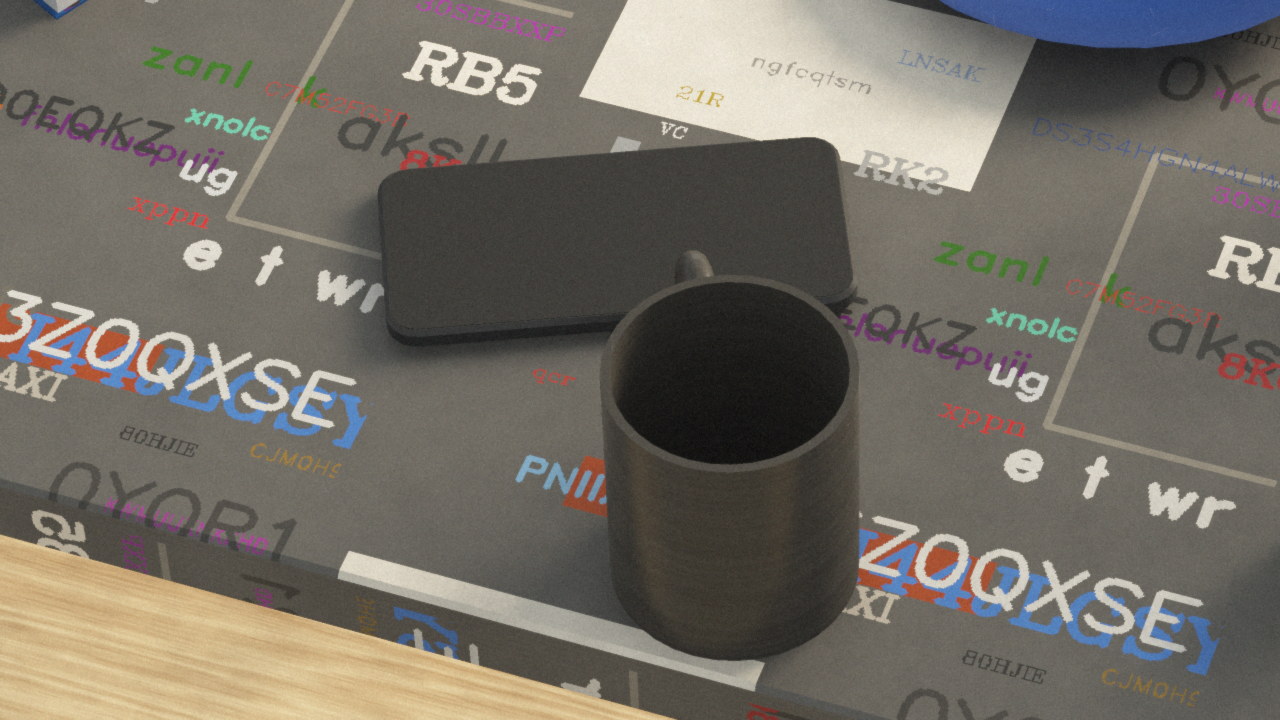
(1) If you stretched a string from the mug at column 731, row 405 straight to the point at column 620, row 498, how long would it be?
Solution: 0.07 m
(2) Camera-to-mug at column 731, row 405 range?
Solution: 1.69 m
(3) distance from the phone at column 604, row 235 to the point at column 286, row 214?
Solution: 0.11 m
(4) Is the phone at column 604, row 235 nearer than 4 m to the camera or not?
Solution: yep
